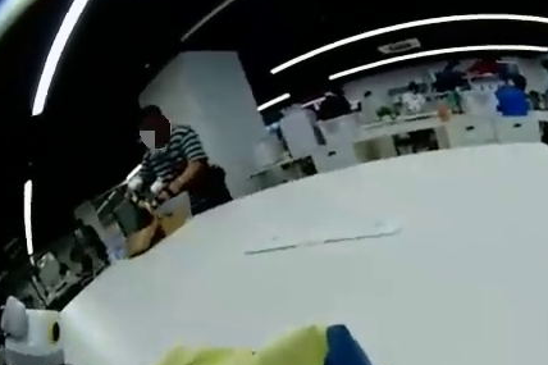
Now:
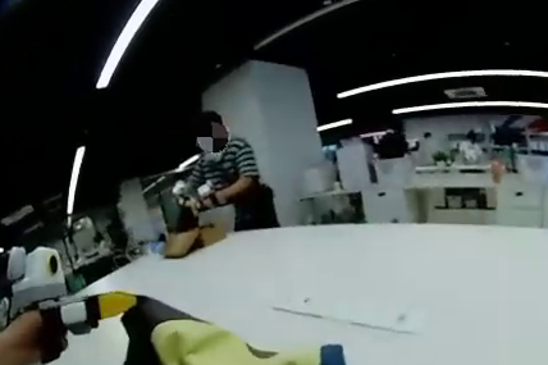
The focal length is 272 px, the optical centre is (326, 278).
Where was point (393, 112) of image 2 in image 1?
[330, 78]
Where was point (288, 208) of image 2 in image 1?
[240, 185]
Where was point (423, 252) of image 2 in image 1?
[384, 178]
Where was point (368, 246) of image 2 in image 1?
[328, 187]
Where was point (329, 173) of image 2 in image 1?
[276, 146]
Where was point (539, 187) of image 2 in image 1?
[489, 120]
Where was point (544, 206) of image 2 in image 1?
[498, 136]
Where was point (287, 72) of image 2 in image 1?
[218, 57]
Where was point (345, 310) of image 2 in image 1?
[318, 235]
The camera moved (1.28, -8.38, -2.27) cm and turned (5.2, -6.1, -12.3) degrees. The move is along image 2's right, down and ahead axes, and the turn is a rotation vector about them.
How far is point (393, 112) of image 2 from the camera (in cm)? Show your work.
Match in image 1: (330, 78)
Lens distortion: too large to triangulate
Estimated depth ≈ 468.6 cm
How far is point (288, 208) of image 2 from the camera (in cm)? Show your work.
Match in image 1: (240, 185)
Lens distortion: too large to triangulate
Estimated depth ≈ 287.1 cm
